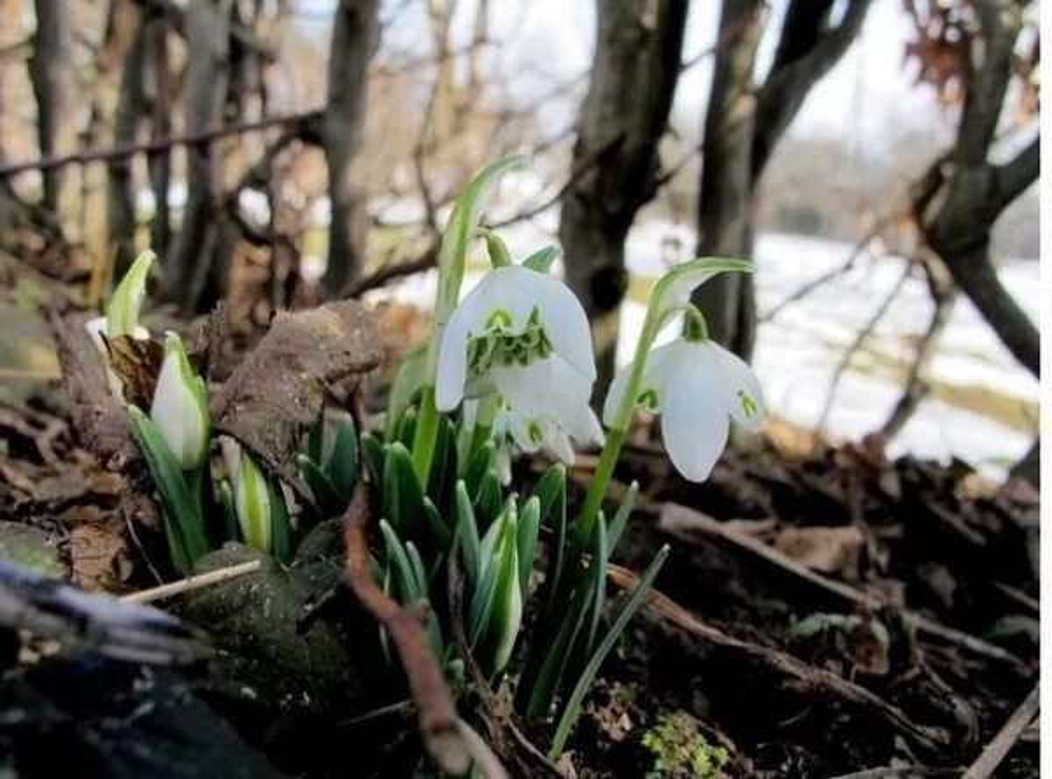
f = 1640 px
How far does the camera sit from the clump of snowdrops?
[1] 77.0 cm [2] 37.5 cm

[2]

How much distance separates the camera from the green flower stem at (451, 297)?
[1] 35.0 cm [2] 21.1 cm [3] 12.8 cm

[1]

Report the depth value at the twig at (863, 599).
[1] 75.5 cm [2] 43.3 cm [3] 131.8 cm [4] 24.8 cm

[2]

Point (672, 381) vs point (891, 653), which is nearer the lens?
[1] point (672, 381) [2] point (891, 653)

[1]

How far are the green flower stem at (451, 297) and the twig at (863, 599) from each other?
[1] 31.8 cm [2] 15.3 cm

[2]

